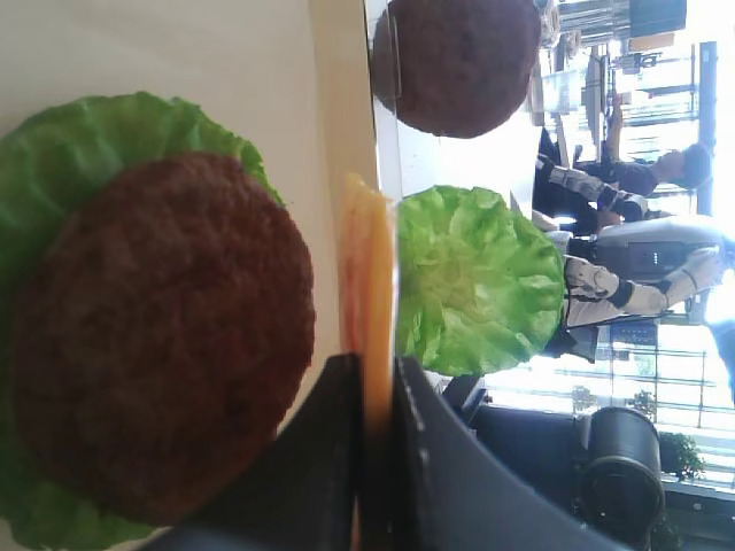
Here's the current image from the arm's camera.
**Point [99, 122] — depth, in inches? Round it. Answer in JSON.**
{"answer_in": 5}

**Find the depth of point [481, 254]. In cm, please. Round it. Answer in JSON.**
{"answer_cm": 32}

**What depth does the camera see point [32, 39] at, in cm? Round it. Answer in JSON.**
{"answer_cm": 15}

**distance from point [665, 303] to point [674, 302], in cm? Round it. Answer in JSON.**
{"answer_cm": 2}

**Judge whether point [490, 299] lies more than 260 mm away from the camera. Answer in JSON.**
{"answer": true}

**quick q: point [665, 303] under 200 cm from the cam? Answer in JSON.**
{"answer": true}

